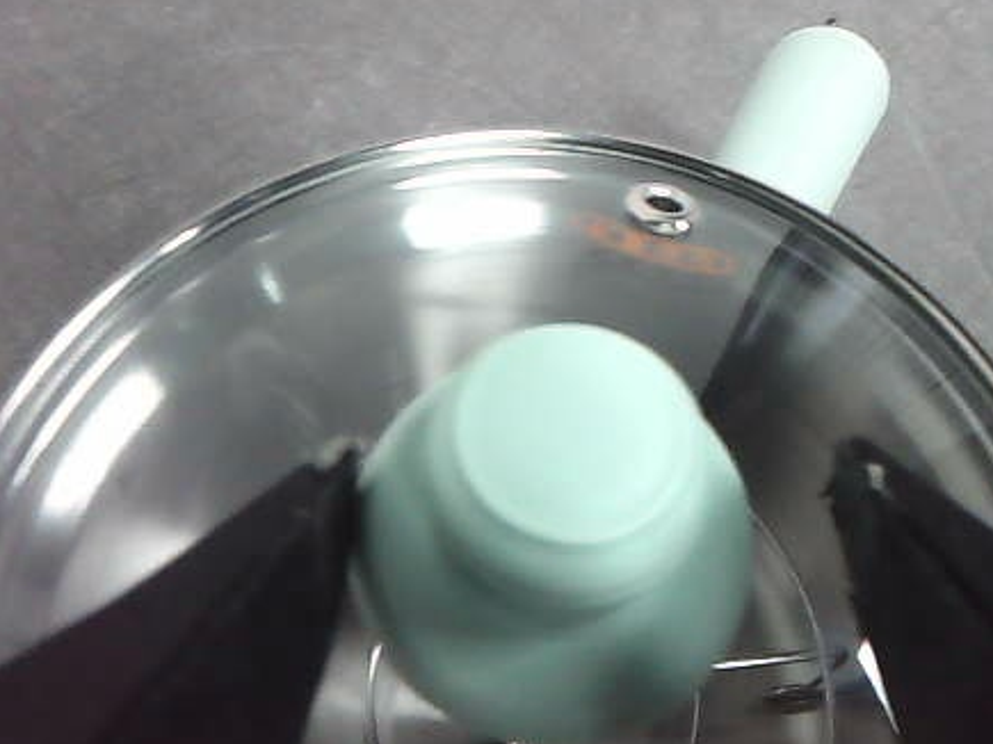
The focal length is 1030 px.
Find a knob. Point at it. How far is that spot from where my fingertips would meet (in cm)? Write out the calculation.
Where the fingertips would meet: pixel (605, 475), depth ~ 12.3 cm
Knob: pixel (553, 528), depth ~ 10.6 cm
Ahead = object depth - fingertip depth = 10.6 - 12.3 = -1.7 cm
Right of the fingertips ~ -0.5 cm
Down from the fingertips ~ 0.1 cm
Total distance = sqrt(ahead**2 + right**2 + down**2) = sqrt((-1.7)**2 + (-0.5)**2 + 0.1**2) = 1.8 cm
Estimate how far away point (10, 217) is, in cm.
33.7
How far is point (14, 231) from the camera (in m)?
0.33
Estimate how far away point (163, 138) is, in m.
0.36
